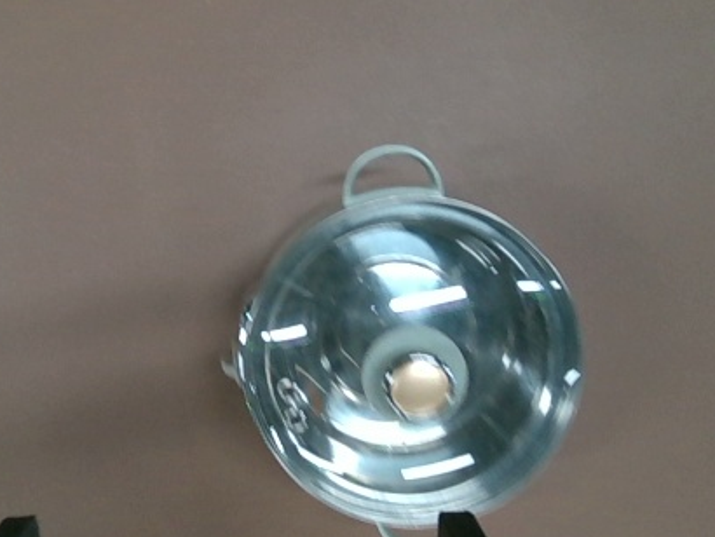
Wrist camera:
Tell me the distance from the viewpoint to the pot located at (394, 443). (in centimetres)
55.3cm
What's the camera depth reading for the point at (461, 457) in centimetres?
53.2cm
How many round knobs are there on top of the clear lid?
Just one
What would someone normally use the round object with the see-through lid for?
It is normally used for cooking food.
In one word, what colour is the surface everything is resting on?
Brown
